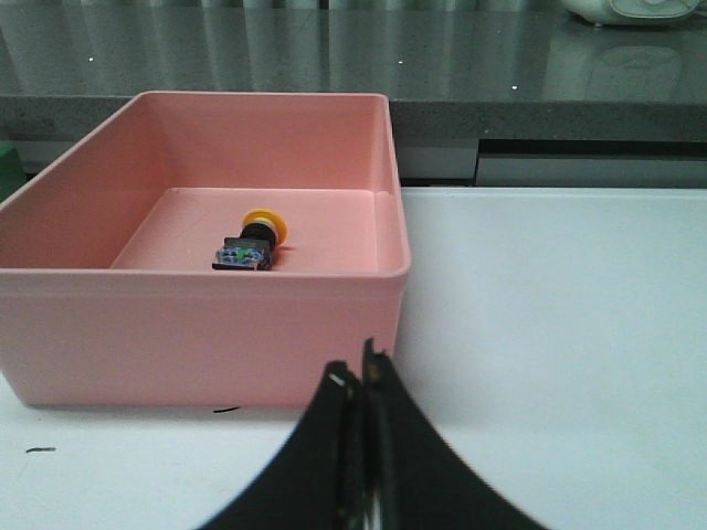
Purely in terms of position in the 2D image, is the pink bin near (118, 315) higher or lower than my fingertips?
Higher.
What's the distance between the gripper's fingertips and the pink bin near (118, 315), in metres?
0.205 m.
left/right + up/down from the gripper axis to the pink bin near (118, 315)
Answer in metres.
0.123 m to the left / 0.058 m down.
